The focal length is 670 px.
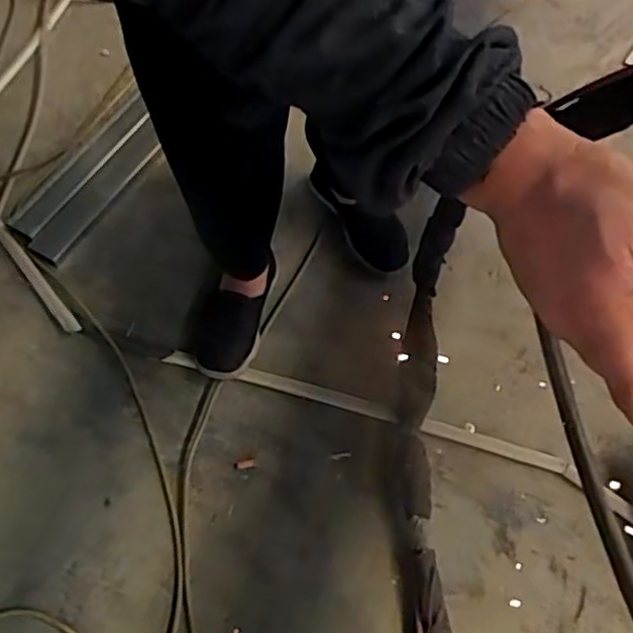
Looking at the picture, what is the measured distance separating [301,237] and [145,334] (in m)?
0.32

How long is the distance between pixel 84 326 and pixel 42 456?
0.734 ft

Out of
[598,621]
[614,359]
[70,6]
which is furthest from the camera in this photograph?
[70,6]

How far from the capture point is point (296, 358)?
1102mm

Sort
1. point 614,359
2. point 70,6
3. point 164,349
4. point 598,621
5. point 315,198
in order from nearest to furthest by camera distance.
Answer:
point 614,359, point 598,621, point 164,349, point 315,198, point 70,6

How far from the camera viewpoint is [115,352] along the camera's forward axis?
1.08 m

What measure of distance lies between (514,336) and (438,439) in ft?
0.77

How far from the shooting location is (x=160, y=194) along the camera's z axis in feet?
4.02

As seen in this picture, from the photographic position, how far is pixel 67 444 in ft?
3.31

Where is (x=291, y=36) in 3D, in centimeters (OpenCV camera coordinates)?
(-1.3, -14.0, 33.9)

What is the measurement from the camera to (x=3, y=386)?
3.449 ft

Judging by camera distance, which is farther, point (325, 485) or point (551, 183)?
point (325, 485)

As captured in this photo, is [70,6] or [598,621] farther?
[70,6]

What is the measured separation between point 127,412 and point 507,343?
2.107 feet

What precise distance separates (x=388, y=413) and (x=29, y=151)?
835mm

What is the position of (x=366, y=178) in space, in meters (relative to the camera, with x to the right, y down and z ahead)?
(0.027, -0.074, 0.362)

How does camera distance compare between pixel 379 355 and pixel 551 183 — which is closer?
pixel 551 183

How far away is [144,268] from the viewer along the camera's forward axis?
3.783 feet

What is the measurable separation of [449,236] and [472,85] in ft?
2.52

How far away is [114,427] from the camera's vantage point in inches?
40.64

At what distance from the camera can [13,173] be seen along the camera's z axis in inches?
48.44

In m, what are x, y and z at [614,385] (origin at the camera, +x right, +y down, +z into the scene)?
(0.140, 0.033, 0.318)

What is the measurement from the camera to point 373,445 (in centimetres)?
102.3
